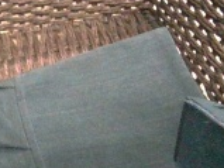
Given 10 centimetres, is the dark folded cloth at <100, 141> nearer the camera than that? No
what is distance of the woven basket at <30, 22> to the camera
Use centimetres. Close to 31.2 centimetres.
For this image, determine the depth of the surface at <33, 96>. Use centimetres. 20.4 centimetres.
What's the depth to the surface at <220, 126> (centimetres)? Estimated at 8.9 centimetres.
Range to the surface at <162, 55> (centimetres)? Depth: 23.3 centimetres.
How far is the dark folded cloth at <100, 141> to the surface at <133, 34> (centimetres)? My estimate is 17.7 centimetres.
